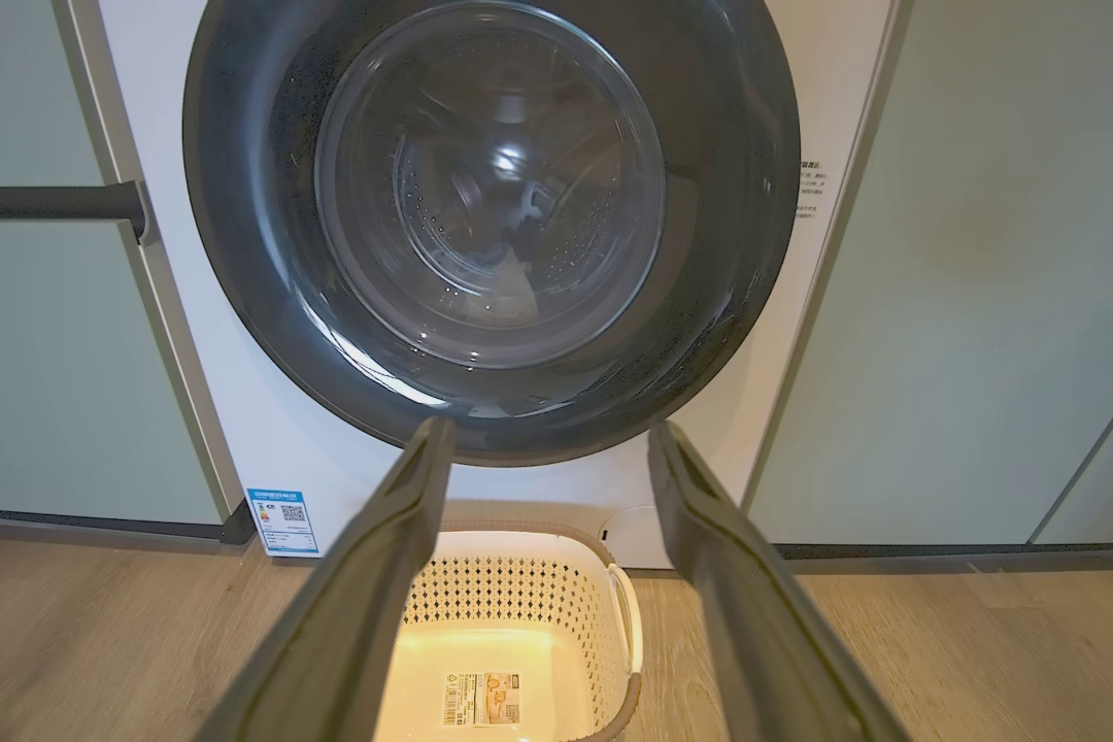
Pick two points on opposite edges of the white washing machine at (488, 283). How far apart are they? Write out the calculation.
Real size ≈ 59.0 cm
Opposite edges: (176, 283), (812, 283)
Size in pixels = 812 - 176 = 636 px
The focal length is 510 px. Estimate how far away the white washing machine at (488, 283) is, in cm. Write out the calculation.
Distance = focal length × real size / size in pixels = 510 × 59.0 / 636 = 47.3 cm
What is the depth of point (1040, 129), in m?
0.392
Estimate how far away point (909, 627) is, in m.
0.638
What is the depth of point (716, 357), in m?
0.446
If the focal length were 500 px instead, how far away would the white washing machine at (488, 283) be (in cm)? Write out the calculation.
Distance = focal length × real size / size in pixels = 500 × 59.0 / 636 = 46.4 cm
